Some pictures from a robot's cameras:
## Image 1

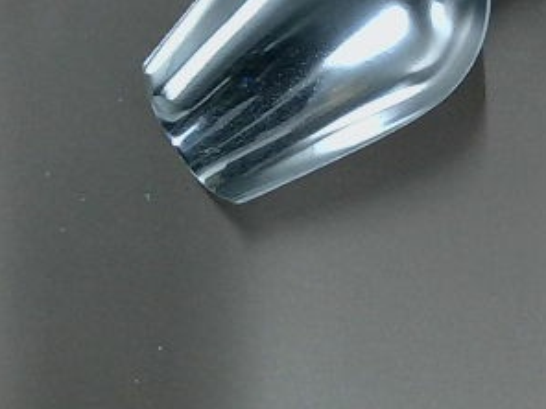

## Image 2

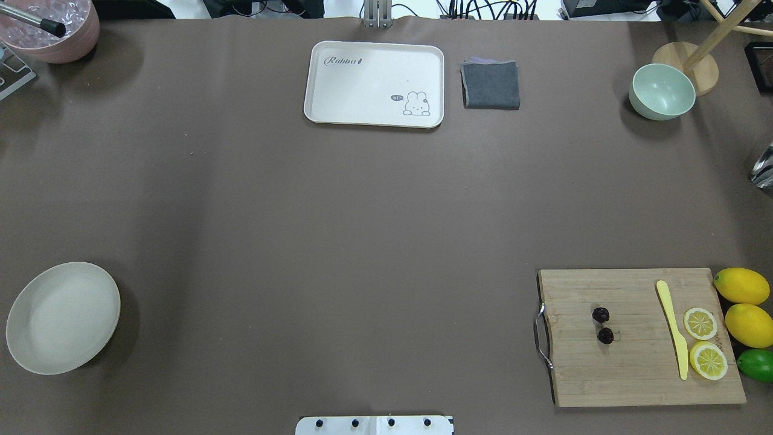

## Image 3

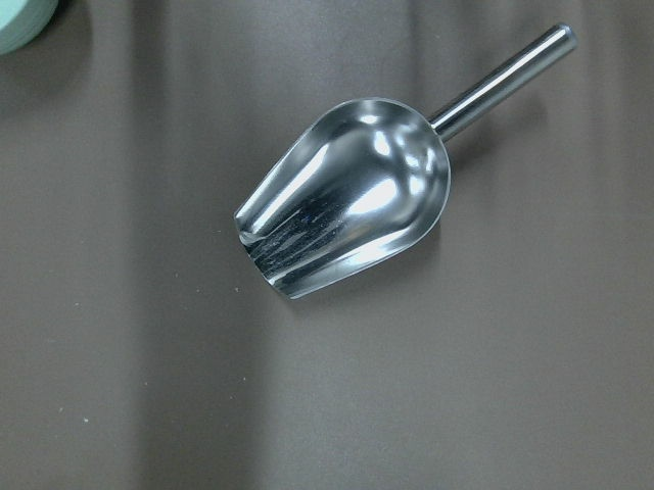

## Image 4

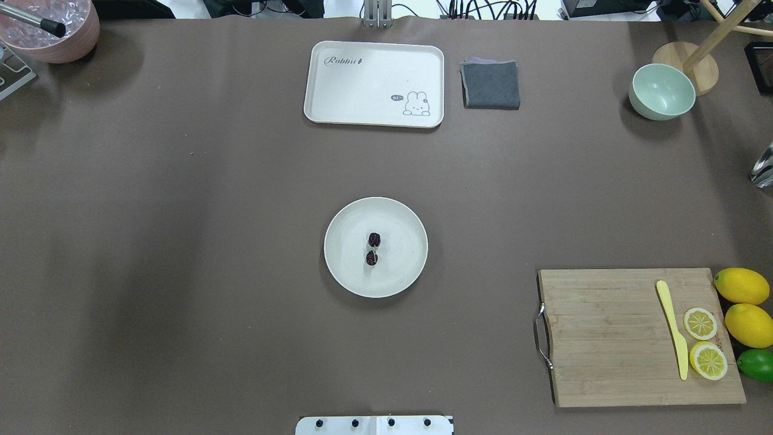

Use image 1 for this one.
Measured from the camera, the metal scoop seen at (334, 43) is 32.7 cm away.
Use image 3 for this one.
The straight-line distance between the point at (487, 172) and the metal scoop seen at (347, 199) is 10.1 cm.
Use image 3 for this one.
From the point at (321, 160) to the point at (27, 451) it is 29.5 cm.
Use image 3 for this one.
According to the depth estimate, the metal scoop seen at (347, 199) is 30.0 cm from the camera.
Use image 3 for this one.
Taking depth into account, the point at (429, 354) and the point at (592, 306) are 11.4 cm apart.
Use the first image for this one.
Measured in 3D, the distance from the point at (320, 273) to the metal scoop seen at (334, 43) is 9.5 cm.
